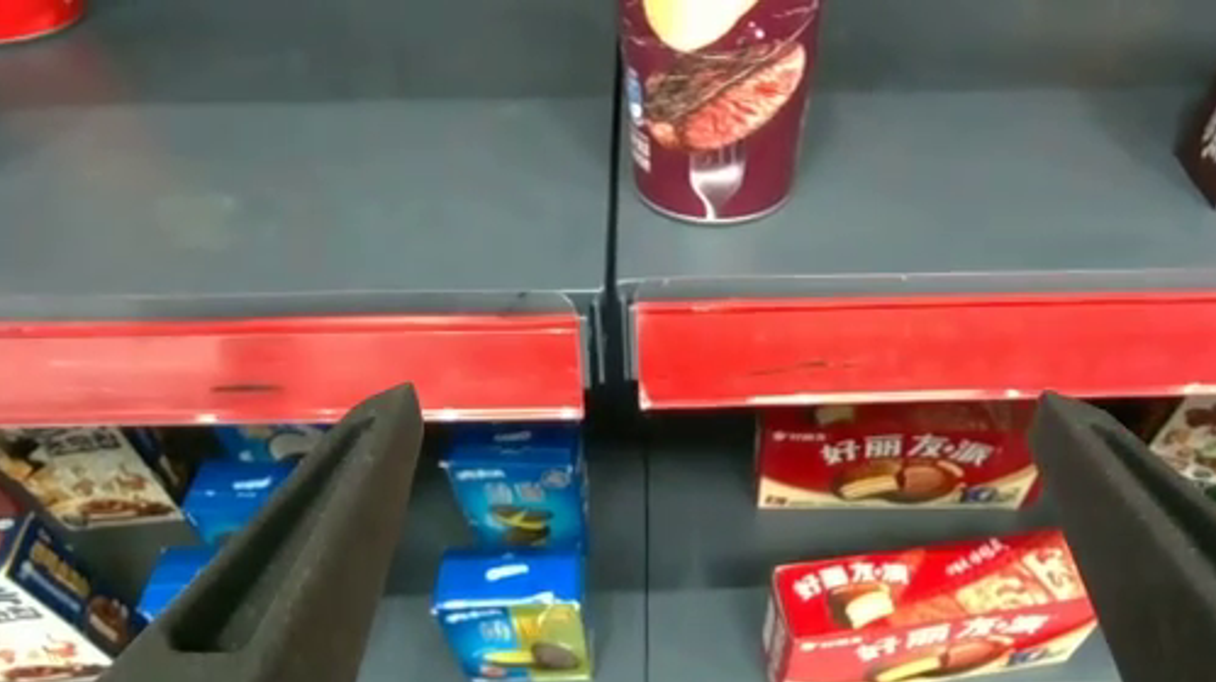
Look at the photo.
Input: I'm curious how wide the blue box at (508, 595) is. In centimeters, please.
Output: 9.5 cm
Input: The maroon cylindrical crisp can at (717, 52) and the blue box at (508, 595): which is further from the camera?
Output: The blue box
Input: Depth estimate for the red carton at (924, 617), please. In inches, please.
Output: 20.2 in
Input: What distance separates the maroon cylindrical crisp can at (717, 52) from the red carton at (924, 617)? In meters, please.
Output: 0.383 m
